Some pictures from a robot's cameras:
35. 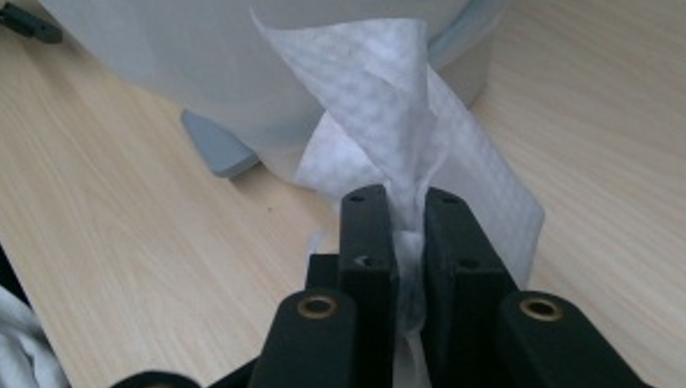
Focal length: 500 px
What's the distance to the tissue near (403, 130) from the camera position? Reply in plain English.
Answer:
It's about 11.4 cm away.
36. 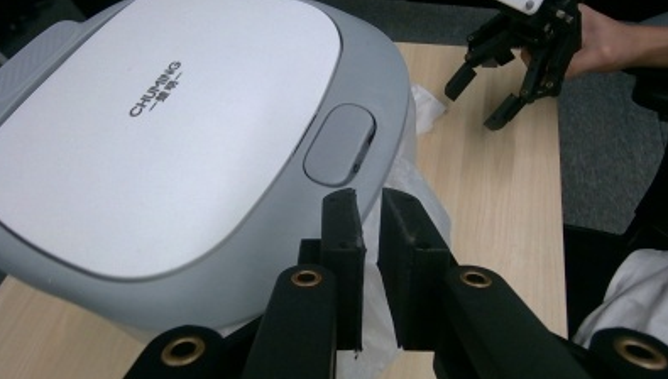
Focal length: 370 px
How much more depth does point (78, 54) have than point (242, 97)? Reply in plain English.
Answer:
3.1 cm.
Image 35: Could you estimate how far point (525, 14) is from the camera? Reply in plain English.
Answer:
I'd say 37.5 cm.
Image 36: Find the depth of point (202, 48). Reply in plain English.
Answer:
Roughly 19.3 cm from the viewpoint.
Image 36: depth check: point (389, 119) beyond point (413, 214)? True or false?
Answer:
True
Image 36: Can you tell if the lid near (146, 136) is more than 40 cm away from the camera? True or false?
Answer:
False
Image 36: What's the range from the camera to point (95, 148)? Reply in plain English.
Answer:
Approximately 16.4 cm.
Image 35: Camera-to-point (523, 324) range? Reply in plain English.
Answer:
6.5 cm from the camera.
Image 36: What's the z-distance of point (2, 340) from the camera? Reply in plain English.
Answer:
38.8 cm.
